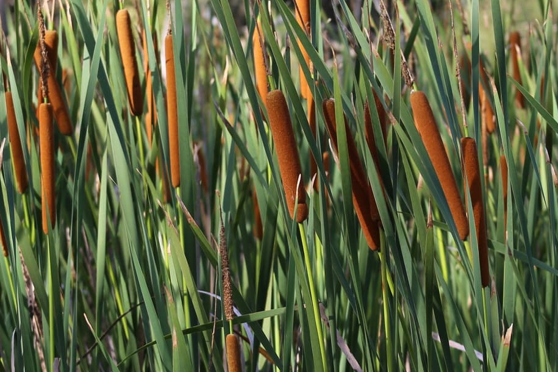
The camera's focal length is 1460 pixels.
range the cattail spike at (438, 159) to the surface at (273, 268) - 0.51 metres.
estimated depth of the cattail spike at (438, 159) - 1.65 metres.
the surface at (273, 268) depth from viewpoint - 2.10 metres.
